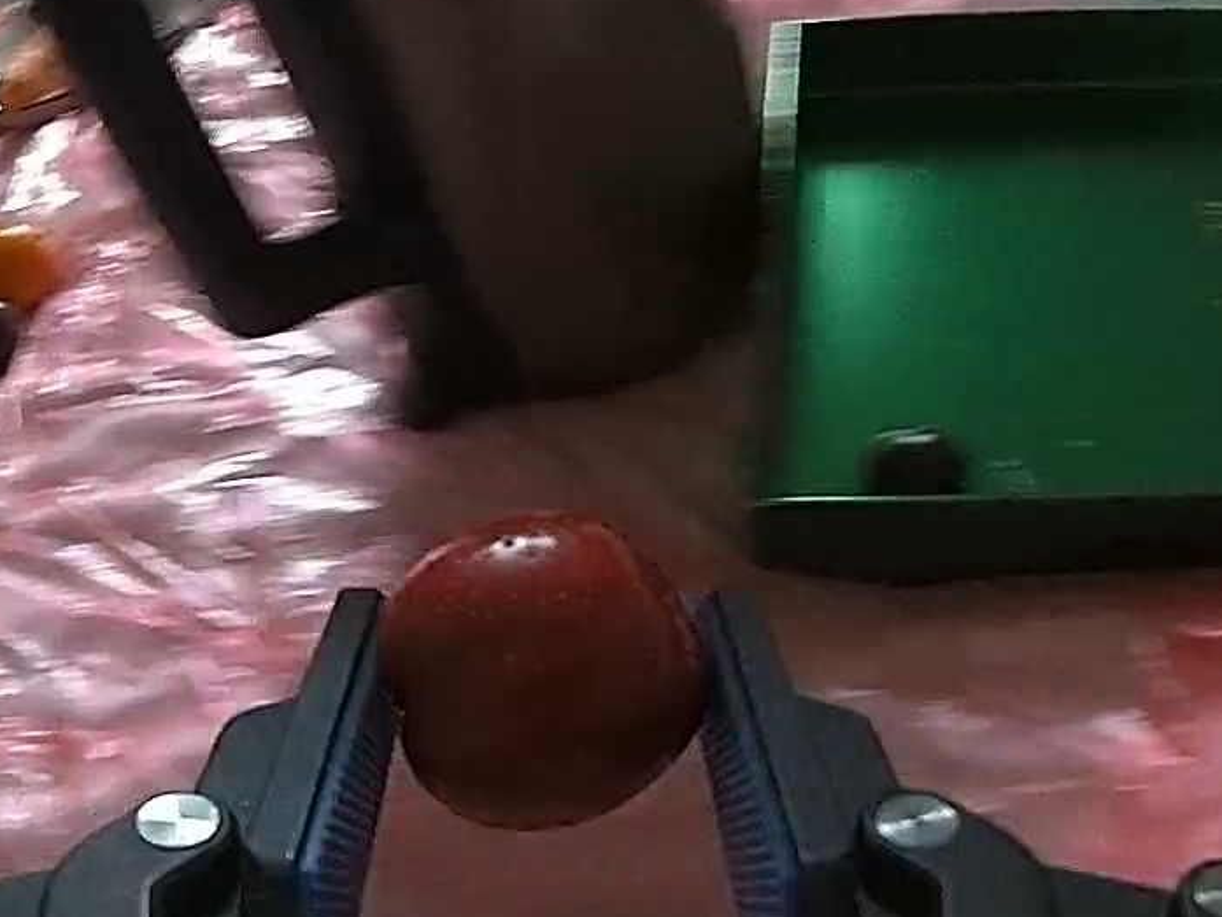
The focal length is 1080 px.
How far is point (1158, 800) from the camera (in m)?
0.169
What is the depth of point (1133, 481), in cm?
24.7
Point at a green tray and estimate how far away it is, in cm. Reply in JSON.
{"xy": [1084, 248], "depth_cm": 31.0}
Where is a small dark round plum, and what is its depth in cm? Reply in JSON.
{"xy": [539, 660], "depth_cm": 9.7}
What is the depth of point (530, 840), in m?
0.198
